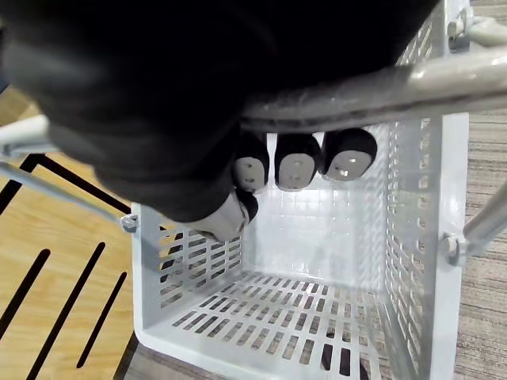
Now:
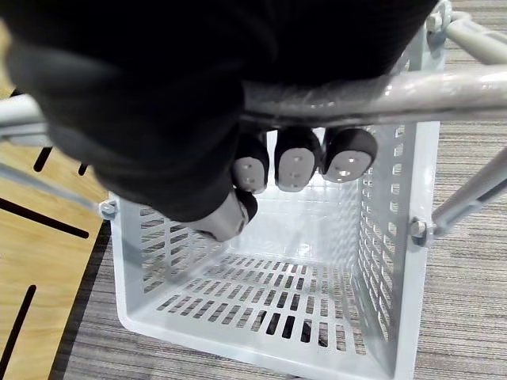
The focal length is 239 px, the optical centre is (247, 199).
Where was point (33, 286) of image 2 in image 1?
[123, 273]
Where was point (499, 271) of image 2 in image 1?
out of view
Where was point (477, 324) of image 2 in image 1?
out of view
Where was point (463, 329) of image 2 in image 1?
out of view
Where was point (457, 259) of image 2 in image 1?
out of view
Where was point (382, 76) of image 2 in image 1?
on the gripper
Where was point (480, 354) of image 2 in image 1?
out of view
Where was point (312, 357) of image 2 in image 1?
out of view
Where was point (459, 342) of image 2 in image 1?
out of view
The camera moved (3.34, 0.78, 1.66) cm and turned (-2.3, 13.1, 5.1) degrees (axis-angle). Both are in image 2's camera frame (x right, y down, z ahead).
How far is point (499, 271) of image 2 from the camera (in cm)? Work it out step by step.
In image 1: out of view, so can't triangulate
Estimated depth ≈ 51.7 cm
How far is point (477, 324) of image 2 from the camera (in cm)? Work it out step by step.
In image 1: out of view, so can't triangulate
Estimated depth ≈ 50.5 cm
